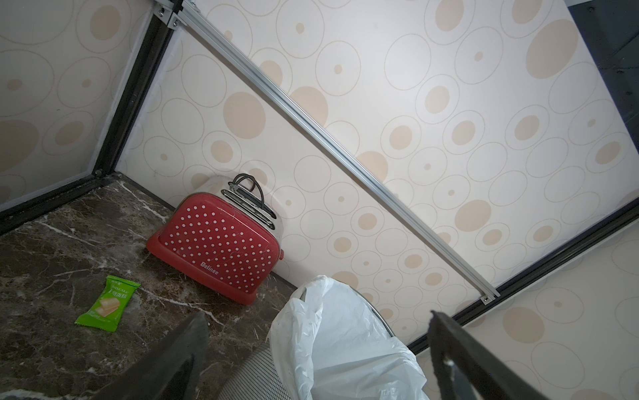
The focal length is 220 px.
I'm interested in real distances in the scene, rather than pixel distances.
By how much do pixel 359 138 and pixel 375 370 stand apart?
1.559 ft

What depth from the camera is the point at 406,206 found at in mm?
669

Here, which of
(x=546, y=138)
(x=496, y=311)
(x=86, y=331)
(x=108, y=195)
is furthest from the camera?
(x=496, y=311)

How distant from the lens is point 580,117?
562 mm

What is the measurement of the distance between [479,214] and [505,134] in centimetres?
22.3

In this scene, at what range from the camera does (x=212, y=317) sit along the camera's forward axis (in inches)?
19.79

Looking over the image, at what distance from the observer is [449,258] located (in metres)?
0.709

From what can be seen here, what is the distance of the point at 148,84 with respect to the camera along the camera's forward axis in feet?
1.684

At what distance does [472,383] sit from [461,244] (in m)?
0.791

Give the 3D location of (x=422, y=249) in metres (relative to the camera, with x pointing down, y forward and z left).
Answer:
(0.152, 0.739, -0.351)

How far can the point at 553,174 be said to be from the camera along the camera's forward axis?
0.625m

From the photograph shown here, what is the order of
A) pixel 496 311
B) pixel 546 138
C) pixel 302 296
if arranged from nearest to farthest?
pixel 302 296, pixel 546 138, pixel 496 311

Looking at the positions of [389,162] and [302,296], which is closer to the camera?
[302,296]

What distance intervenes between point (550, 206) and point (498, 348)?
0.451 m

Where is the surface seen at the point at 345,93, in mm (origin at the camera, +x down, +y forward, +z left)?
(-241, 539, -71)

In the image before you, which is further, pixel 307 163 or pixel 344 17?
pixel 307 163

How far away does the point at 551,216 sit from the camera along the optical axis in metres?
0.682

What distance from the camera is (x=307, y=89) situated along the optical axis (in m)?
0.534

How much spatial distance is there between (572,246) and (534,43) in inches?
23.69

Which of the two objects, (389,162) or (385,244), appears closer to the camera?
(389,162)

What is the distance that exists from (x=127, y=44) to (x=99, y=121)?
0.181m

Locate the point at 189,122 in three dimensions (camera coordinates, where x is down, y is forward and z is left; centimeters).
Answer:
(-18.4, 56.7, 32.5)

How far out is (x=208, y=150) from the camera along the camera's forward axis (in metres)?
0.597
